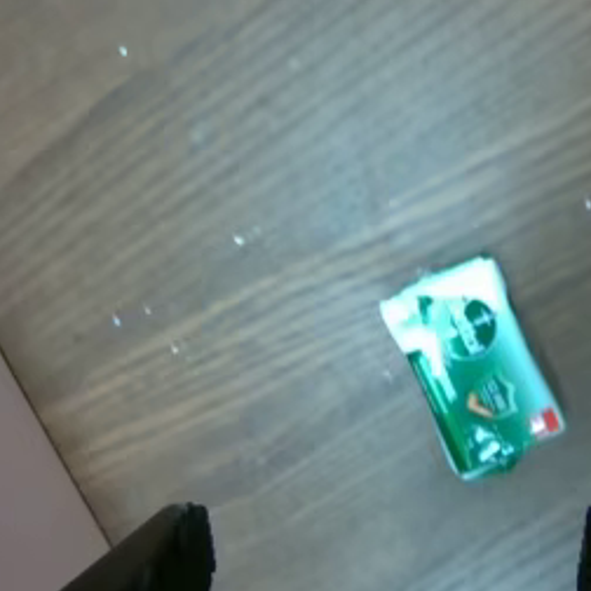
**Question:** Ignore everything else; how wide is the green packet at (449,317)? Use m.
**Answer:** 0.050m

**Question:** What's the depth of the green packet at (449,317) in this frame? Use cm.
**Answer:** 33.9cm

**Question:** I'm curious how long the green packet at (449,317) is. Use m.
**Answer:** 0.091m

